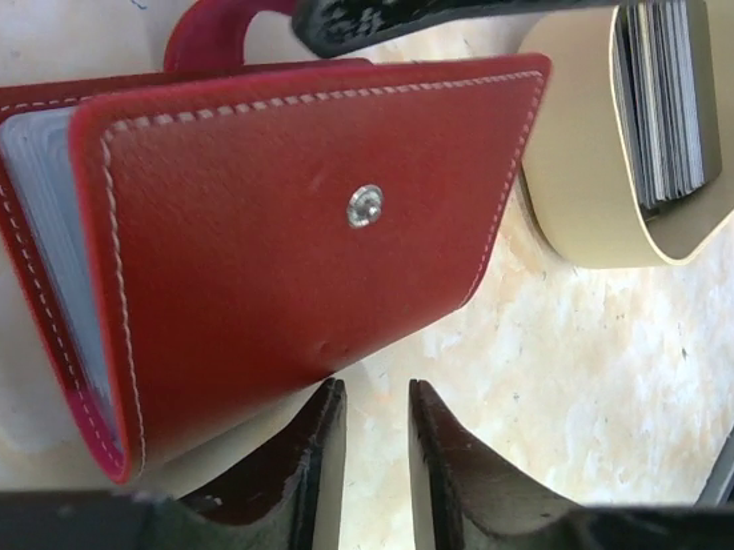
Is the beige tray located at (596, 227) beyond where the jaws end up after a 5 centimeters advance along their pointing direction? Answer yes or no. yes
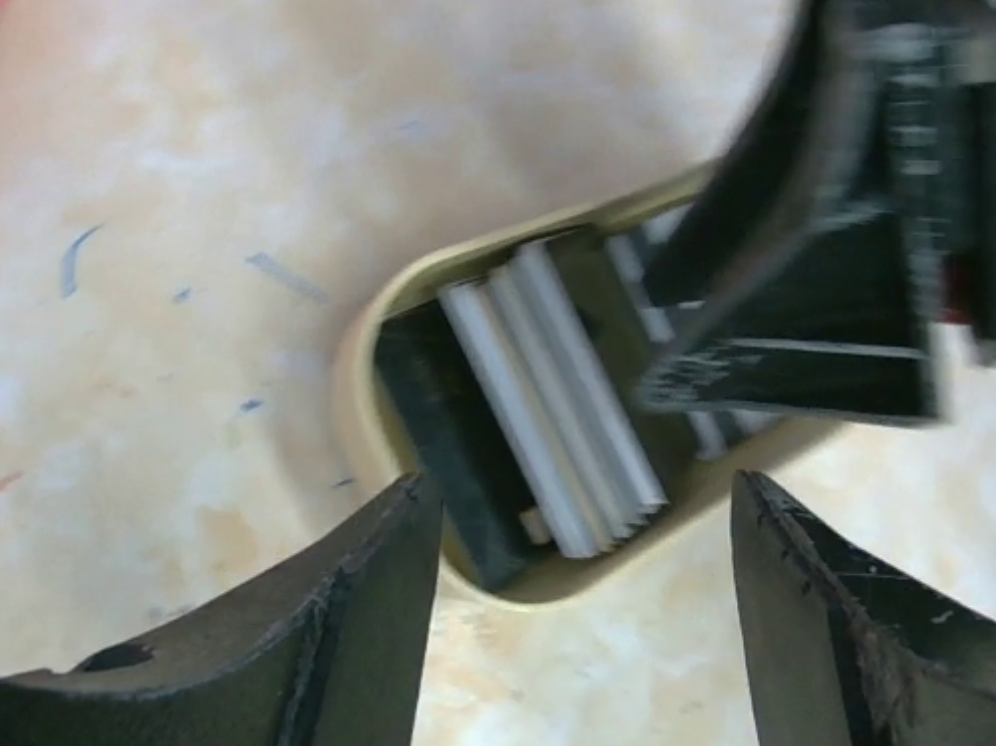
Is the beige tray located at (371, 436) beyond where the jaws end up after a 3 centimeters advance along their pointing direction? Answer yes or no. yes
